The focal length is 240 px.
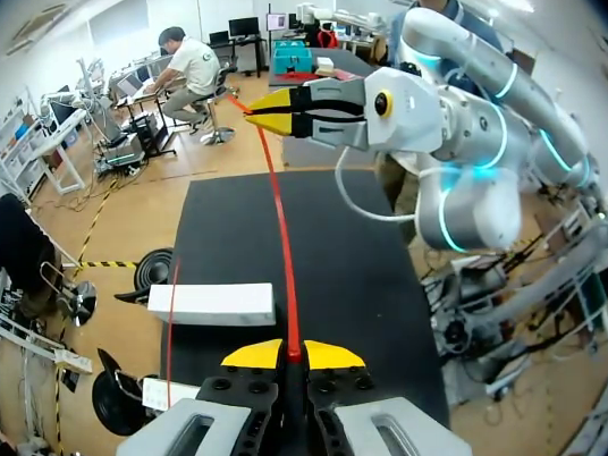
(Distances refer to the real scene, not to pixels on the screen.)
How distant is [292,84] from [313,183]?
3.479ft

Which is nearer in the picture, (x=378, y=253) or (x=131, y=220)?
(x=378, y=253)

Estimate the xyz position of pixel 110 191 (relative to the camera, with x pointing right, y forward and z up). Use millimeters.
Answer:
(-2021, 1903, 416)

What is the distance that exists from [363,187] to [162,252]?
99.3cm

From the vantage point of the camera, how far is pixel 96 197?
6.041ft

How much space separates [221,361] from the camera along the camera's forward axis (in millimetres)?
466

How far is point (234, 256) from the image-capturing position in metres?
0.634

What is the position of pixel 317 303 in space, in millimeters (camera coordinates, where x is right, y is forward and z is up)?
(32, 566, -184)

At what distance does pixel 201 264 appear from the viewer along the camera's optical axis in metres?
0.613

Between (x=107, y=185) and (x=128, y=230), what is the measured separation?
92.7 cm

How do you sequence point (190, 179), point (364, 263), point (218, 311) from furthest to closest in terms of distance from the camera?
1. point (190, 179)
2. point (364, 263)
3. point (218, 311)

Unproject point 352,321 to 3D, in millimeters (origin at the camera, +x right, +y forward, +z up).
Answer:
(117, 540, -224)

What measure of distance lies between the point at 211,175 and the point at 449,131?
2107mm

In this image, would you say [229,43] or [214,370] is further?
[229,43]

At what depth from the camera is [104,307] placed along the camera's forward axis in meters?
1.204

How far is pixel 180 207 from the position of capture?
70.46 inches

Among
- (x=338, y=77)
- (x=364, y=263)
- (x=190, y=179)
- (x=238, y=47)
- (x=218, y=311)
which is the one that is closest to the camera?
(x=218, y=311)

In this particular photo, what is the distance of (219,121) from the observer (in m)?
2.644

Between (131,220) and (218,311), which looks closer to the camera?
(218,311)

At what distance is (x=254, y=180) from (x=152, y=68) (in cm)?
490.0

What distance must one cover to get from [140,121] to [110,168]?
63.2 centimetres

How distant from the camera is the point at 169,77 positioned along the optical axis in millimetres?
1556

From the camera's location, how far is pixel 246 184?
0.812 meters
